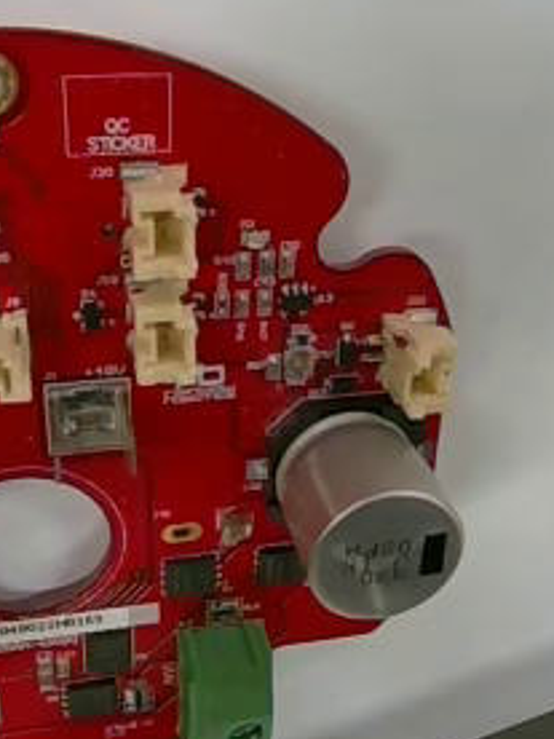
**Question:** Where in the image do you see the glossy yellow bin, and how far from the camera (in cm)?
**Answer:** not visible

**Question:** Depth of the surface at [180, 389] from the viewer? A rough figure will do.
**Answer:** 11 cm

